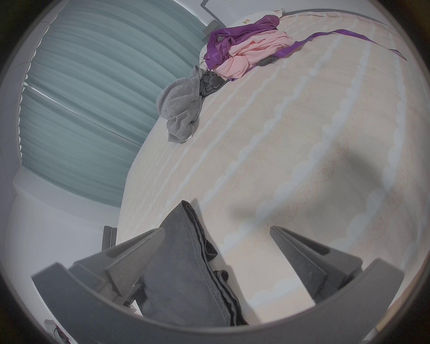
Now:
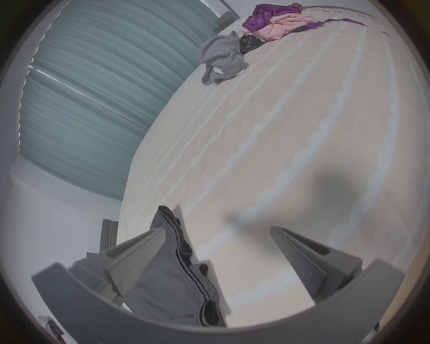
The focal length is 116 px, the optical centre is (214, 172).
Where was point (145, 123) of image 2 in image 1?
[137, 138]
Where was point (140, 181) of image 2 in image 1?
[128, 211]
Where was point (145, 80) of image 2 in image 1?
[135, 98]
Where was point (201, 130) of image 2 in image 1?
[156, 200]
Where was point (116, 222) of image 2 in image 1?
[115, 229]
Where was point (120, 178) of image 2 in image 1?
[118, 187]
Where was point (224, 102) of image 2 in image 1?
[169, 180]
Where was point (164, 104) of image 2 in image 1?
[155, 120]
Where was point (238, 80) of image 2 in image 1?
[183, 154]
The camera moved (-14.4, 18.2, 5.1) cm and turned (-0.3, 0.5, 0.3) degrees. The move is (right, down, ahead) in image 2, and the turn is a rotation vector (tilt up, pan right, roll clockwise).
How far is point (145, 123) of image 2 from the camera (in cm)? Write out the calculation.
Match in image 1: (137, 138)
Lens distortion: too large to triangulate
Estimated depth: about 129.4 cm
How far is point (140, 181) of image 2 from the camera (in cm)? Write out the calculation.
Match in image 1: (128, 211)
Lens distortion: too large to triangulate
Estimated depth: about 50.0 cm
